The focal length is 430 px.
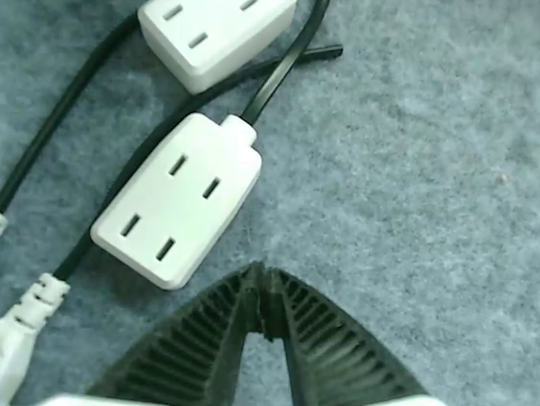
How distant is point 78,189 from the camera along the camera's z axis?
14.3 cm

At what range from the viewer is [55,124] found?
0.144 metres

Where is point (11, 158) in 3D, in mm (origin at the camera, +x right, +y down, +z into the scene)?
(-82, -14, 142)

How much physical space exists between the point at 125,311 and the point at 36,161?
5.6 centimetres

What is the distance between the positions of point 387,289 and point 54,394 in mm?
108

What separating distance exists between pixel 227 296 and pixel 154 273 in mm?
24

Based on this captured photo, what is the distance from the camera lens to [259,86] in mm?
158

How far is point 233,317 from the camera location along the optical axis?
103 millimetres

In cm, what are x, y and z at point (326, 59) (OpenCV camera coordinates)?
(2.2, -5.5, 16.5)

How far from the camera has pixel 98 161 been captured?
0.145 metres

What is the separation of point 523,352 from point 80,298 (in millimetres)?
150

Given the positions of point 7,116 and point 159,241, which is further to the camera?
point 7,116

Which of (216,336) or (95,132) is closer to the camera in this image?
(216,336)

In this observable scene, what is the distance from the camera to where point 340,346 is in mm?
91

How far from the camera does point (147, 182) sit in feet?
0.415

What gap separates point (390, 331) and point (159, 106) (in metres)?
0.111

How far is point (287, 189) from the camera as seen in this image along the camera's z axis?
0.152 meters

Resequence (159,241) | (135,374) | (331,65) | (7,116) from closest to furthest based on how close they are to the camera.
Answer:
(135,374)
(159,241)
(7,116)
(331,65)

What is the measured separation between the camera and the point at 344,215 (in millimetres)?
152

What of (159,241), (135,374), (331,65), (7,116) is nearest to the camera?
(135,374)

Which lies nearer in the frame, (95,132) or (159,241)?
(159,241)

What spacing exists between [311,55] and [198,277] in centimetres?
9.1

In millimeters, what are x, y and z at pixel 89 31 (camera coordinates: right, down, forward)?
(-63, -60, 155)
